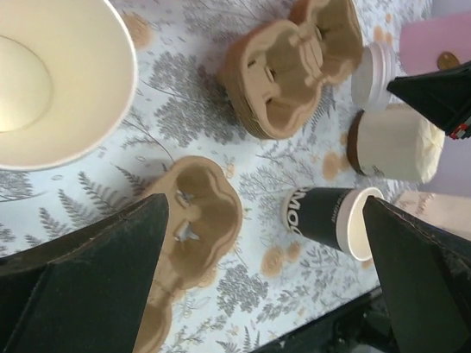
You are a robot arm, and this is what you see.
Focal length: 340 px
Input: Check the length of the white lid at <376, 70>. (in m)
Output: approx. 0.081 m
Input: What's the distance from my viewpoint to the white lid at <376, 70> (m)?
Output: approx. 0.395 m
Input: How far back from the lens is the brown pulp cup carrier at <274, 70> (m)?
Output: approx. 0.375 m
